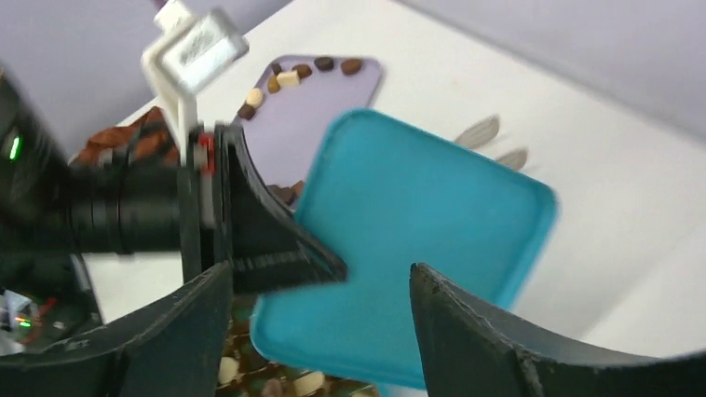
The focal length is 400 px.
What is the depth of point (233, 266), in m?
0.24
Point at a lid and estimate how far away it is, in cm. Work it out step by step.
Pixel: (409, 200)
Edges: (358, 378), (452, 143)
Apparent size = sqrt((452 - 358)**2 + (378 - 143)**2) = 253 px
True size ~ 18.4 cm
Depth = focal length * true size / apparent size = 400 * 18.4 / 253 = 29.1 cm
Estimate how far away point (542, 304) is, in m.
0.41
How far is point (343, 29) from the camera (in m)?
0.74
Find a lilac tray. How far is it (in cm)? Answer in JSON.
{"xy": [297, 112], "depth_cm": 66.0}
